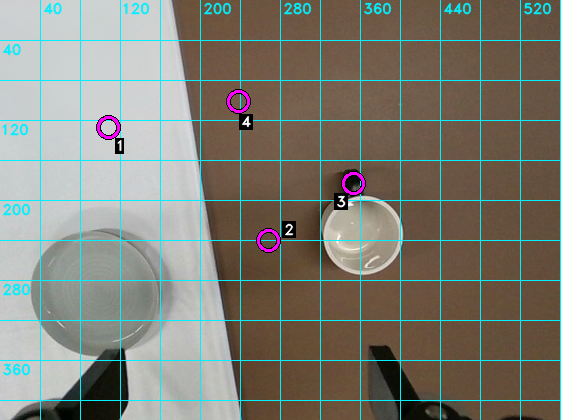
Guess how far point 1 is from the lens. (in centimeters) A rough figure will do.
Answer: 56 centimetres
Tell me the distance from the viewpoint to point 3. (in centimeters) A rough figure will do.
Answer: 51 centimetres
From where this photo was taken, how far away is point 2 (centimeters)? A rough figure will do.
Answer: 58 centimetres
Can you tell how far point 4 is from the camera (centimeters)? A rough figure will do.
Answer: 55 centimetres
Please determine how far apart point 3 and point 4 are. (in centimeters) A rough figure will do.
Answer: 19 centimetres
